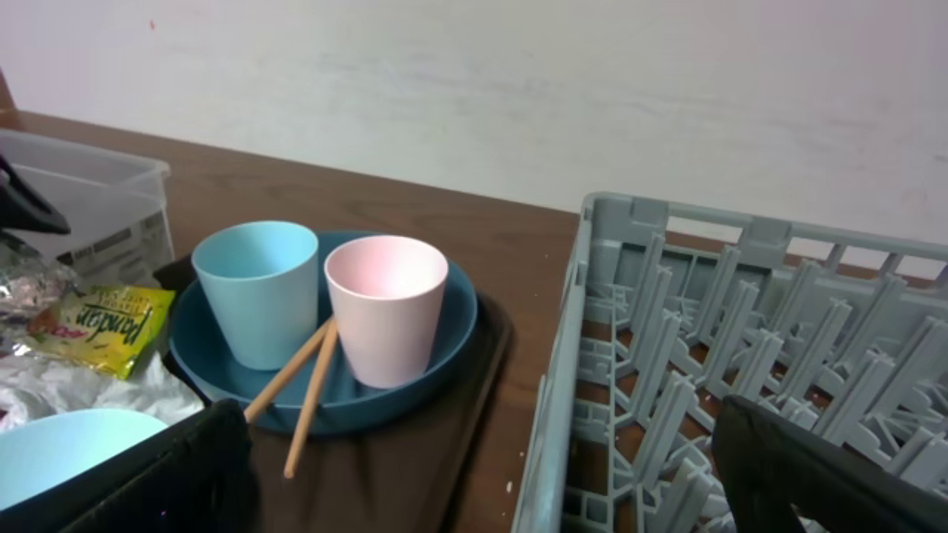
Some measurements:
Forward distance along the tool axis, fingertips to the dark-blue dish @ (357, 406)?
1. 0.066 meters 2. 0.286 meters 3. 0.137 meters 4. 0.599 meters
3.
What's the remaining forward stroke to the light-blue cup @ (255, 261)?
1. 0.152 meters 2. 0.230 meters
2.
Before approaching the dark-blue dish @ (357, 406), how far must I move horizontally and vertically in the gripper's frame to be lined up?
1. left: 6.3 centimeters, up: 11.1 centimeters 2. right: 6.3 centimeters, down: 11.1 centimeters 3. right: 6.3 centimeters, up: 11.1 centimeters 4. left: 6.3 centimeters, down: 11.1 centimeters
4.
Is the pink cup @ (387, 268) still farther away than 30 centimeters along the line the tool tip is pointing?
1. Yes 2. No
2.
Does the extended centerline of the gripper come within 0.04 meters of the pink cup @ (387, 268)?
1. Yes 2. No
2.
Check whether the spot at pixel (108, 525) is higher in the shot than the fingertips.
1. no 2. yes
1.
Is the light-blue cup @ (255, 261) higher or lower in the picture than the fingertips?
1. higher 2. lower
1.
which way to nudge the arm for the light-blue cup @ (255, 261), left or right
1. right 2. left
2.
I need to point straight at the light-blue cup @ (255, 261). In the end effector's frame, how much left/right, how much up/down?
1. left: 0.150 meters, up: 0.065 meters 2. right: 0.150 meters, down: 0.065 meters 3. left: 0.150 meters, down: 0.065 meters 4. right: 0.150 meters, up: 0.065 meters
3.
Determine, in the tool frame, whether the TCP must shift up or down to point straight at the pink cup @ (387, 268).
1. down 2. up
1.
